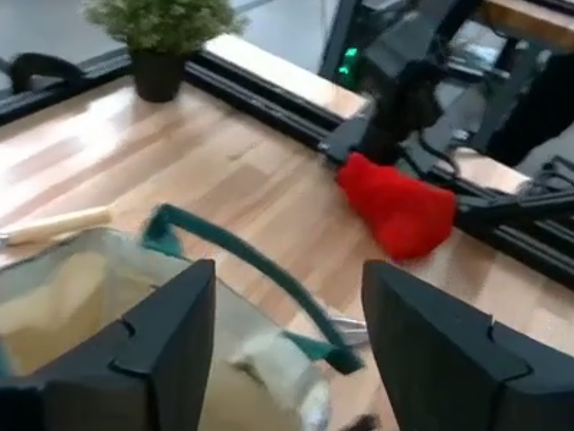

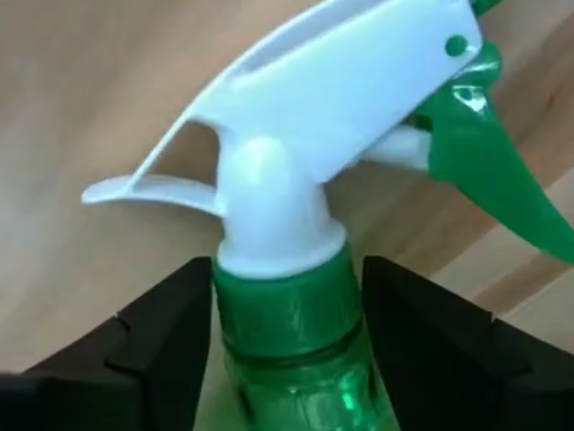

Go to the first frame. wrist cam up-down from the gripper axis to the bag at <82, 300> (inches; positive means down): 4
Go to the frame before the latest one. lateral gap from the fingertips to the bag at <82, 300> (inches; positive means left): 5
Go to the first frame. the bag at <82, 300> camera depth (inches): 12
